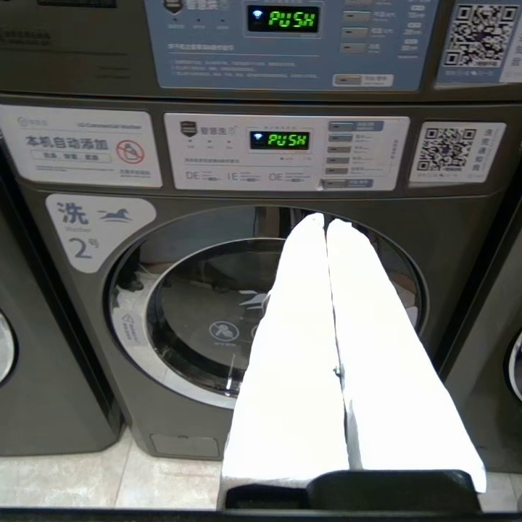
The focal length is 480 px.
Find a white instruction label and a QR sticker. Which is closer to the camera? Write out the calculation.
White instruction label: at (73, 146), depth: about 56.9 cm
QR sticker: at (482, 24), depth: about 47.8 cm
Comparison: 47.8 < 56.9
Answer: QR sticker
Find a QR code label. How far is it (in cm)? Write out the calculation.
Position in the image: (457, 143)
Edges: (415, 154), (495, 154)
Size in pixels = 495 - 415 = 80 px
Physical size: about 10.1 cm
Distance = focal length * physical size / size in pixels = 480 * 10.1 / 80 = 60.6 cm
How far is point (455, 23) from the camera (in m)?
0.474
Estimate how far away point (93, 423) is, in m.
1.139
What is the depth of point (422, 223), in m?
0.668
